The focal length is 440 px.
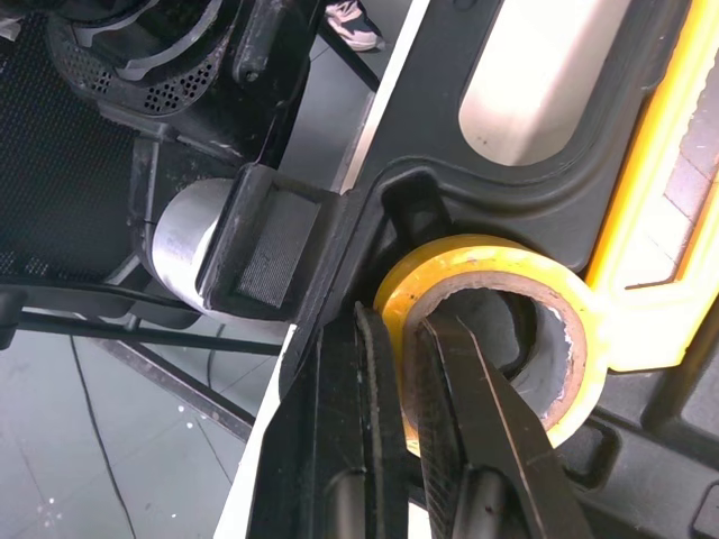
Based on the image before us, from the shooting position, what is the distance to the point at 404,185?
0.324 ft

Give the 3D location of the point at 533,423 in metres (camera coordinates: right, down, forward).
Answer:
(0.026, 0.023, 0.065)

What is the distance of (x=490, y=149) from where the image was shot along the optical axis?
117 mm

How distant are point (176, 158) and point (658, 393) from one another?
11.16 inches

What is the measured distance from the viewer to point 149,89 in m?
0.26

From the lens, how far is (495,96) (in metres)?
0.12

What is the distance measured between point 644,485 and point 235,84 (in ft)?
0.87

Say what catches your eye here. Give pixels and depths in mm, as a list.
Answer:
- yellow tape roll (494,253): 87 mm

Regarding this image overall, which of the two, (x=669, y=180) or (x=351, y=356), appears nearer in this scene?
(x=351, y=356)

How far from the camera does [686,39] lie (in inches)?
3.77

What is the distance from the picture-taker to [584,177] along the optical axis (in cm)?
9.7

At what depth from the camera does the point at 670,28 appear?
0.317ft

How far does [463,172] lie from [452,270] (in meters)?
0.03

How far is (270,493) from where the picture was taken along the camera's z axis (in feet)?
0.18

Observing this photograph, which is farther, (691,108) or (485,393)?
(691,108)

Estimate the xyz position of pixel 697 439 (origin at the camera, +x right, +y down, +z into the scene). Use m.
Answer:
(0.076, 0.037, 0.097)

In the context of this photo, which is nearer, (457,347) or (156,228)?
(457,347)

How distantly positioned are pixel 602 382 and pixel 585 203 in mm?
39
